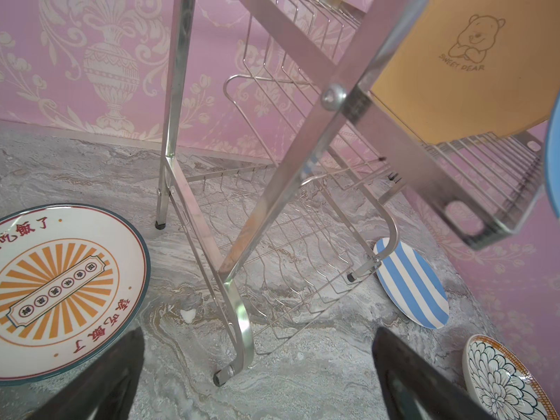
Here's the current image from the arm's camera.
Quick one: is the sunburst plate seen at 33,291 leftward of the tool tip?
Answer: Yes
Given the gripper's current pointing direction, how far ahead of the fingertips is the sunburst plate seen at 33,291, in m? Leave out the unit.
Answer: 0.141
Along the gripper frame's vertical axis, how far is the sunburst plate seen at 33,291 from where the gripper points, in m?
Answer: 0.119 down
